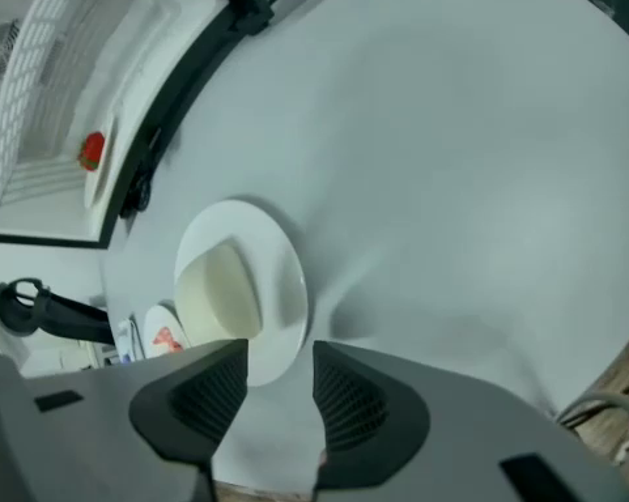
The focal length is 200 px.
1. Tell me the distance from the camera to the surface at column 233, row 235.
It's roughly 15.0 cm from the lens.
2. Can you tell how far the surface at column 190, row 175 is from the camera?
Close to 18.7 cm.
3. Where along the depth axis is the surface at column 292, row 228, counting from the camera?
Roughly 13.8 cm from the viewpoint.
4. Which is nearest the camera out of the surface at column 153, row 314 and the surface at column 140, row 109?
It looks like the surface at column 140, row 109 is nearer.
